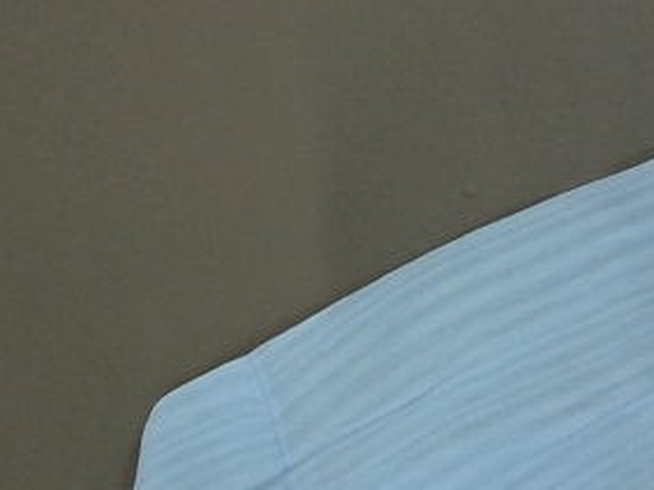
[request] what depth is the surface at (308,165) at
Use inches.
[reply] The surface at (308,165) appears at a camera distance of 9.5 in.
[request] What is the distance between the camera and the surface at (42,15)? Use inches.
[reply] The photo places the surface at (42,15) at a depth of 9.2 in.
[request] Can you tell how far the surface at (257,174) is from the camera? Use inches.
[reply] Looking through the camera, the surface at (257,174) is about 9.4 in away.
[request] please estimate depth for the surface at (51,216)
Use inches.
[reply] In this image, the depth of the surface at (51,216) is roughly 9.1 in.
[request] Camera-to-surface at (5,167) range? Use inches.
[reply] Seen from the camera, the surface at (5,167) lies at a depth of 9.1 in.
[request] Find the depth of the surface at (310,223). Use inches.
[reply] From the lens, the surface at (310,223) is about 9.5 in away.
